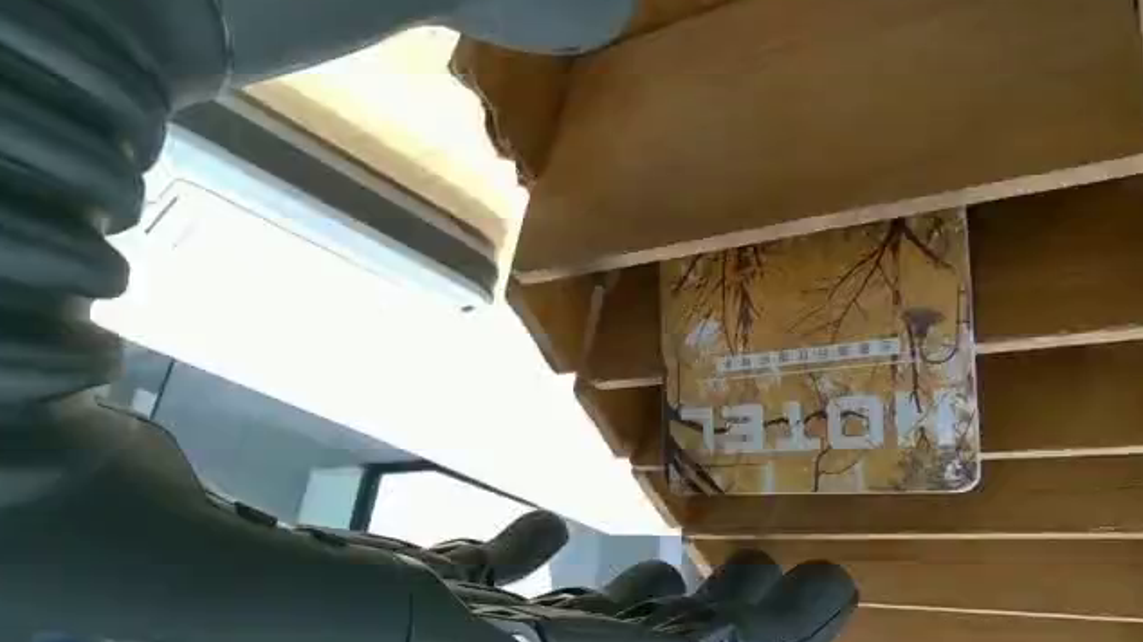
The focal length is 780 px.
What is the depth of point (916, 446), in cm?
11.5
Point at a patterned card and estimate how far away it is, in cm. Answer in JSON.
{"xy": [819, 350], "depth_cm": 12.4}
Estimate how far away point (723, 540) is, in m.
0.177
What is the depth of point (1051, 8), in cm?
10.2
